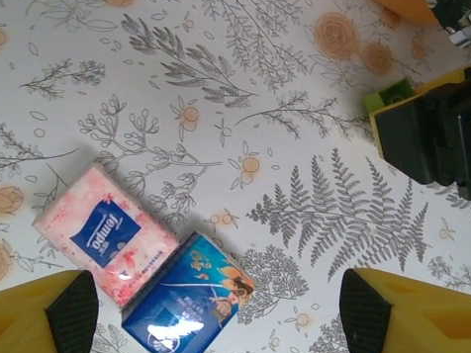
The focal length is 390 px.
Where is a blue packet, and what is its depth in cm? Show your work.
Position in the image: (188, 304)
Opposite edges: (147, 350), (228, 256)
Size in pixels = √((228 - 147)² + (350 - 256)²) = 124 px
Physical size ≈ 7.4 cm
Depth = focal length × physical size / size in pixels = 390 × 7.4 / 124 = 23.3 cm
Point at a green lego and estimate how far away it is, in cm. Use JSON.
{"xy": [389, 94], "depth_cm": 30.0}
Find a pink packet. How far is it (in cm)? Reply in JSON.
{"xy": [101, 239], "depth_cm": 23.0}
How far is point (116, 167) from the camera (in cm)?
26.3
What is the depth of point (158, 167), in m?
0.27
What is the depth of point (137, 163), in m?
0.27
